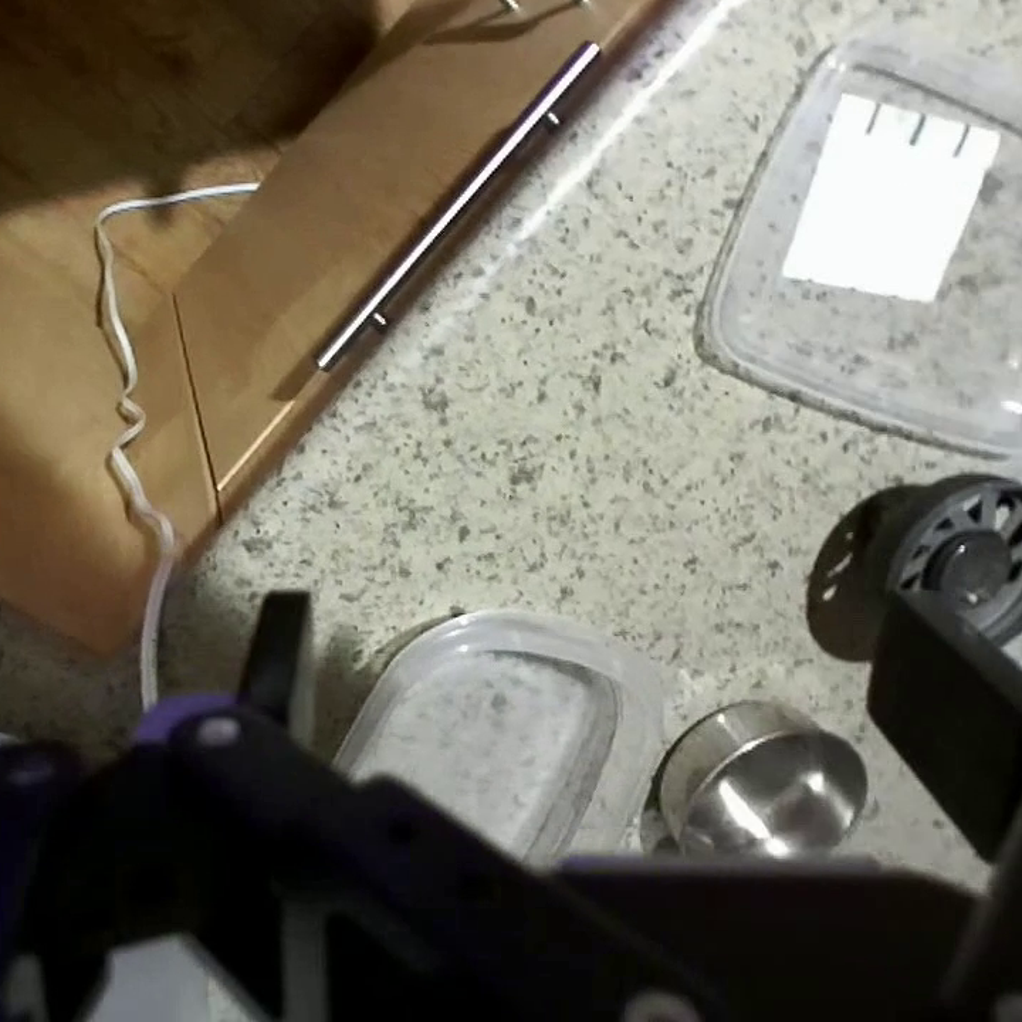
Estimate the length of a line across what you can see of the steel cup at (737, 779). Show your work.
Real span ~ 11.4 cm
Opposite edges: (654, 781), (867, 776)
Apparent span = sqrt((867 - 654)**2 + (781 - 776)**2) = 213 px
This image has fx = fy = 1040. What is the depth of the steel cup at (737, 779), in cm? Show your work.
Distance from the camera = focal length * real span / apparent span = 1040 * 11.4 / 213 = 55.7 cm
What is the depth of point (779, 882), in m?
0.10
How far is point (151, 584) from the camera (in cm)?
51.8
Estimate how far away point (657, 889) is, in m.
0.09
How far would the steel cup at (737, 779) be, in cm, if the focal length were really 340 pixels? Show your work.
Distance from the camera = focal length * real span / apparent span = 340 * 11.4 / 213 = 18.2 cm
